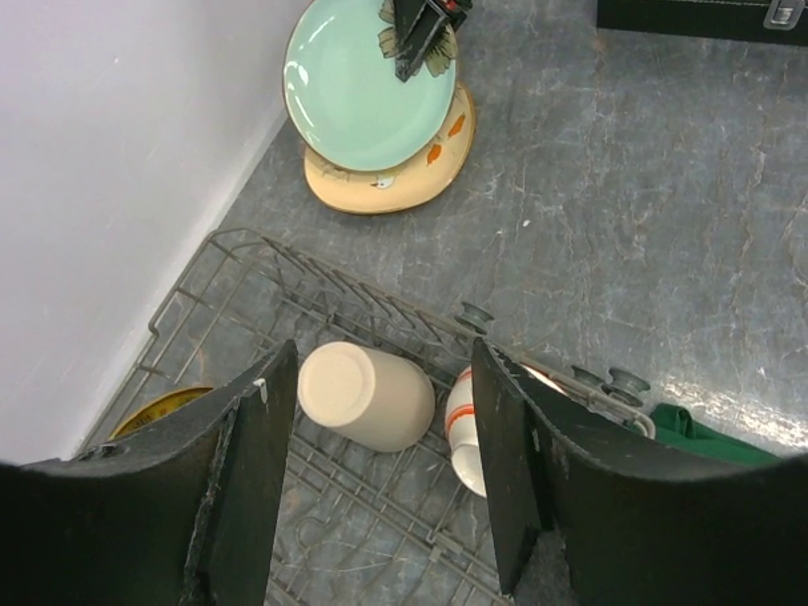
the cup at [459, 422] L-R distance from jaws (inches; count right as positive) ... 2.1
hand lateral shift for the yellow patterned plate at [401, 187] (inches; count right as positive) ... 0.6
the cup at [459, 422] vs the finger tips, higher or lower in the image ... lower
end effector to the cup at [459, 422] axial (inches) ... 3.5
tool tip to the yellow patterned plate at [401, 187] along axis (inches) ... 14.4
